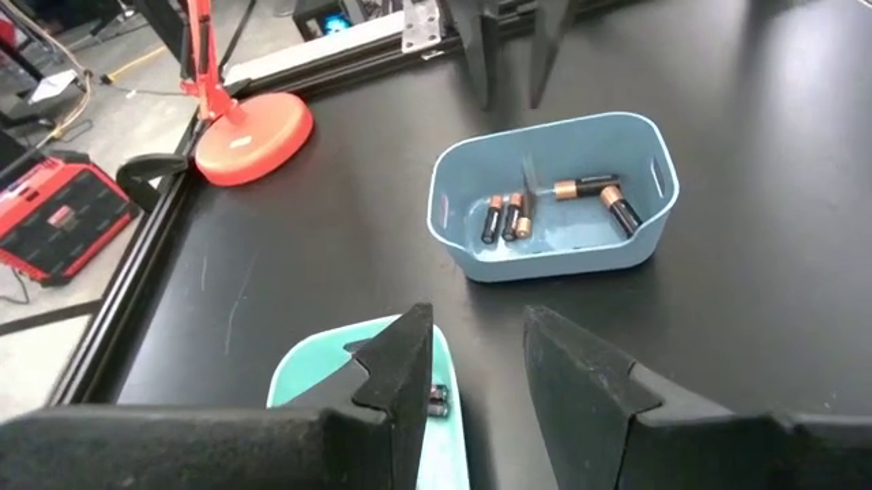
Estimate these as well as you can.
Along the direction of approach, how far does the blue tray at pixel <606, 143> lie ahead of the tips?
That'd be 218mm.
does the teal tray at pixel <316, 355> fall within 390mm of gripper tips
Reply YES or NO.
YES.
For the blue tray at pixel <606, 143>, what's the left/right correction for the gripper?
106mm to the right.
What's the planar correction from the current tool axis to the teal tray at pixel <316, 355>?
It's 85mm to the left and 96mm down.
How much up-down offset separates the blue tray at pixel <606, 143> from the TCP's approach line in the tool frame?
Nudge it 20mm up.
